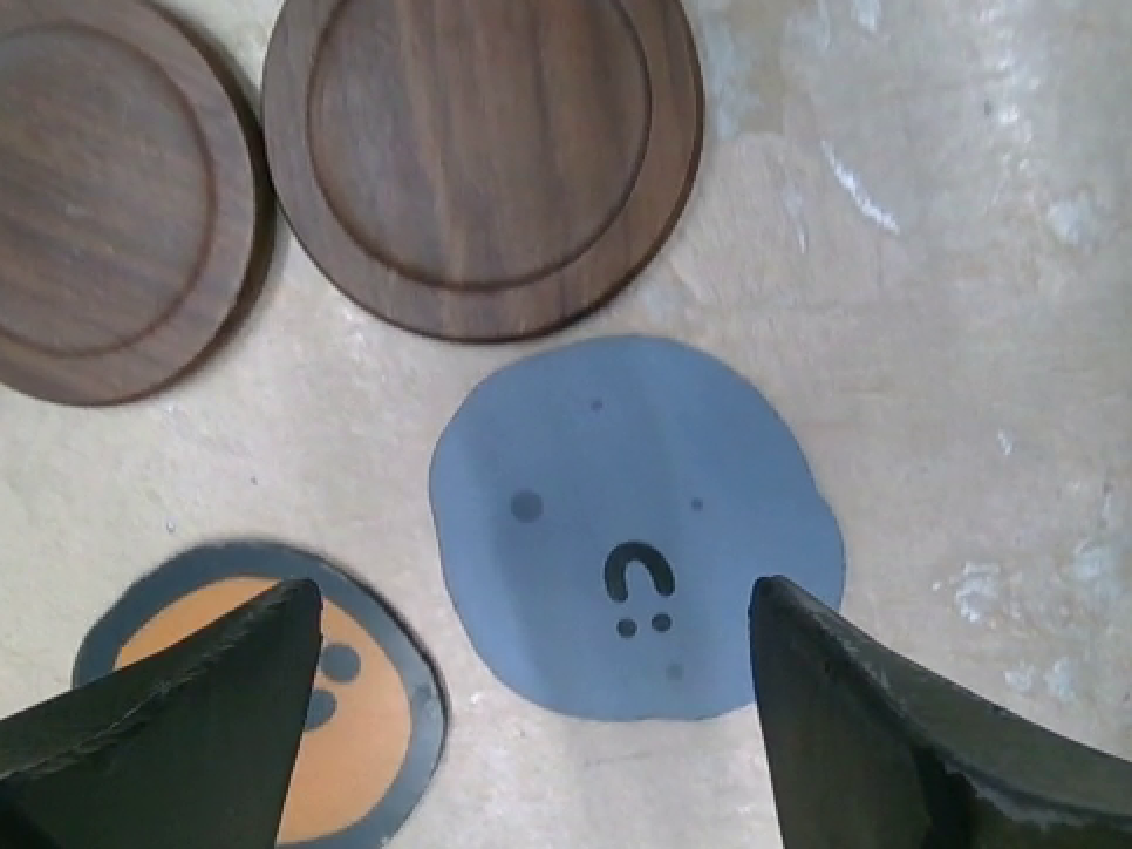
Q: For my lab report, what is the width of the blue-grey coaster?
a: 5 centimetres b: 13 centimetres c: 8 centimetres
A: c
